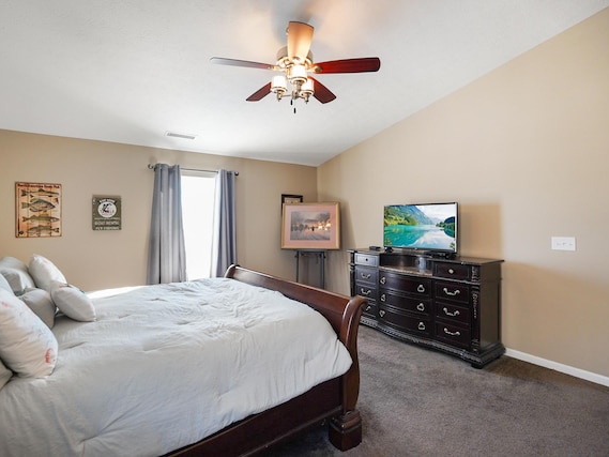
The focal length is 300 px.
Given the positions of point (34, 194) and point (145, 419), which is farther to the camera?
point (34, 194)

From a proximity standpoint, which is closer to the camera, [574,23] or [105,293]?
[574,23]

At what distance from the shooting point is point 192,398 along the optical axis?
1350 mm

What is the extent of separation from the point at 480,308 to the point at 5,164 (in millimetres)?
5225

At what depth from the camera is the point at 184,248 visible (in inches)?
166

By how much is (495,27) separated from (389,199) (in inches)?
87.6

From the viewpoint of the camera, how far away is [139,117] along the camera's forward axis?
3335 millimetres

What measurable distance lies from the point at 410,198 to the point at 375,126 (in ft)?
3.79

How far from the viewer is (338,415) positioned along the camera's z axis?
1.89 meters

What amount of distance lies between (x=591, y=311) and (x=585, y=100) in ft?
6.12

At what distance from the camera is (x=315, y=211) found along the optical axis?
5.03 meters

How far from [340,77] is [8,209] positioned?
12.8ft

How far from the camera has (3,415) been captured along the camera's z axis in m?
1.03

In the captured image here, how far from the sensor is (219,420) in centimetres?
140

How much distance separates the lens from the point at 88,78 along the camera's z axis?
2.60 m

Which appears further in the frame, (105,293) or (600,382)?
(105,293)

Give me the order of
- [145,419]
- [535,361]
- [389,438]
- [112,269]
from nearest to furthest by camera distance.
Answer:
[145,419], [389,438], [535,361], [112,269]

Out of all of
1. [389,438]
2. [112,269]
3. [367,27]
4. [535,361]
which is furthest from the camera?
[112,269]

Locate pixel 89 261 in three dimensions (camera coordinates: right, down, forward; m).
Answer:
(-2.70, 0.42, 3.63)

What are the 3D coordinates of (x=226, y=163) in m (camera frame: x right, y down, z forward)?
(-1.25, -1.04, 4.75)

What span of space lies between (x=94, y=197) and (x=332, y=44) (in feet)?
10.8

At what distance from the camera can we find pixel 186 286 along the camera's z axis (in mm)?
2782

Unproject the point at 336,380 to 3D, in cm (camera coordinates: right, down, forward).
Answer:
(20, 95, 190)
